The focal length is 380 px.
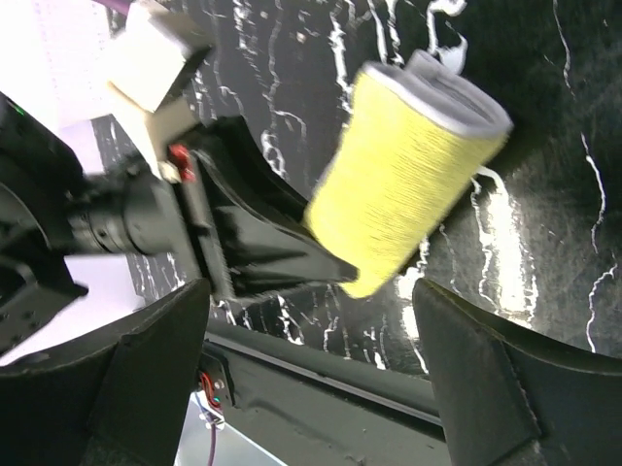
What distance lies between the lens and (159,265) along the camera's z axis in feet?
2.021

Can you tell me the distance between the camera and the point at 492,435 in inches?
3.27

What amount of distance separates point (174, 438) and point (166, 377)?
0.070 feet

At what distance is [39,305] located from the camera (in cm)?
23.2

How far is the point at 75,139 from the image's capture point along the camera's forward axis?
723mm

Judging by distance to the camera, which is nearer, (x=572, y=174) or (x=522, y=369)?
(x=522, y=369)

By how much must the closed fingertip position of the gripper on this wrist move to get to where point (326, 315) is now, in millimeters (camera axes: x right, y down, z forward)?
(11, 48, 182)

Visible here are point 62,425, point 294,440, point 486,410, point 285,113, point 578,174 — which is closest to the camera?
point 62,425

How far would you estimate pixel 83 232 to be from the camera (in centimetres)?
22.9

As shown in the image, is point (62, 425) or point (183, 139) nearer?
point (62, 425)

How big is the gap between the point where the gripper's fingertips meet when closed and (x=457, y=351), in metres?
0.063

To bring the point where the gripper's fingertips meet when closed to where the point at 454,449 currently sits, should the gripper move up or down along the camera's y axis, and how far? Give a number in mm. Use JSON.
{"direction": "down", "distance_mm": 40}

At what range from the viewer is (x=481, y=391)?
8.8cm

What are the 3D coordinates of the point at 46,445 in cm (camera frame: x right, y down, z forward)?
(-4.3, 3.4, 6.1)

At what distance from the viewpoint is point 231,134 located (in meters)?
0.227

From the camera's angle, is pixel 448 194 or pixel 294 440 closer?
pixel 448 194

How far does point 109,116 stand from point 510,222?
0.654 metres

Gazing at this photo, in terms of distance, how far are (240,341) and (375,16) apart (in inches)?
14.94

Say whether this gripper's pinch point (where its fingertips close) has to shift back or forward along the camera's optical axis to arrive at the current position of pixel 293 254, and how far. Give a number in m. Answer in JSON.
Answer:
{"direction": "forward", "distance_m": 0.079}

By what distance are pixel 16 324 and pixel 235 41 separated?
10.82 inches

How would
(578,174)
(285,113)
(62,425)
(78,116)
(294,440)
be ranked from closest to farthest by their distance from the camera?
(62,425)
(578,174)
(285,113)
(294,440)
(78,116)

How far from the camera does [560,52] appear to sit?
0.546 feet

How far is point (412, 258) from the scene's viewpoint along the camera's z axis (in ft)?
0.822

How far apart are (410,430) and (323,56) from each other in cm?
28.3

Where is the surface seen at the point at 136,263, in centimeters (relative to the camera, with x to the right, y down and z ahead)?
(-33.4, 4.9, 70.9)

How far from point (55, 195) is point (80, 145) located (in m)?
0.626

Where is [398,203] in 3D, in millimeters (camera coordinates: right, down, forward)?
(39, -16, 178)
